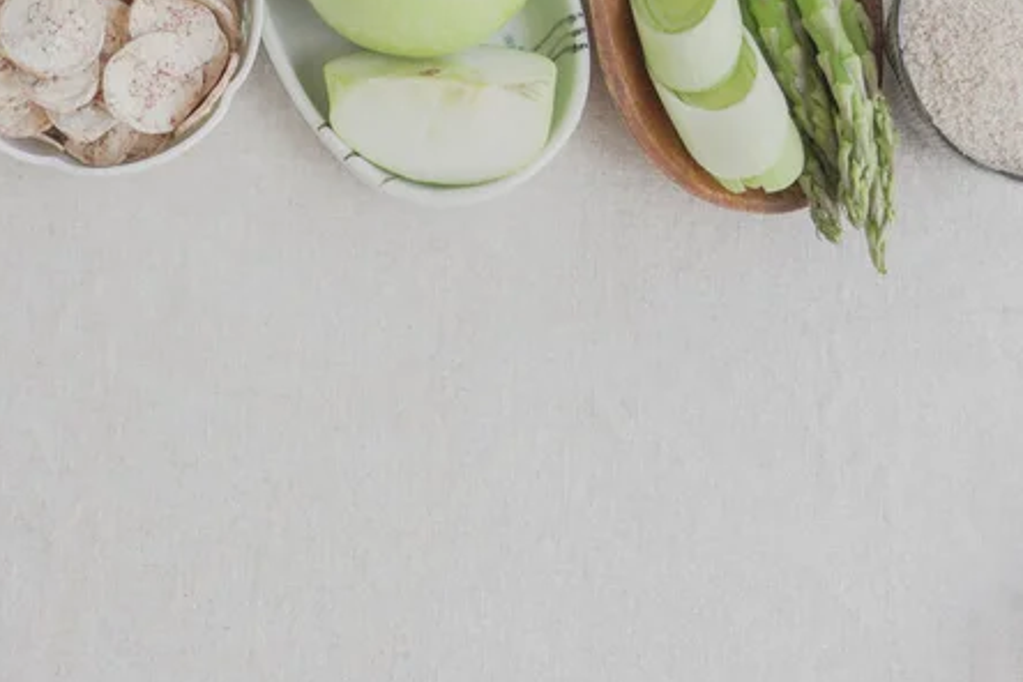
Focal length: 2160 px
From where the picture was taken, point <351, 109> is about 0.66 m away.
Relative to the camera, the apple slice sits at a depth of 0.66 m.
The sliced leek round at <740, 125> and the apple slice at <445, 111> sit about 0.09 m from each other.
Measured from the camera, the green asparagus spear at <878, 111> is 0.67 m away.
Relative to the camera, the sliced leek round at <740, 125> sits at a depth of 0.66 m.
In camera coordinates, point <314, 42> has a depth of 0.69 m.
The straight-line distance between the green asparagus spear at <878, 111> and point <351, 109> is 0.16 m.
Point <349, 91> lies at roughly 0.66 m from the camera.
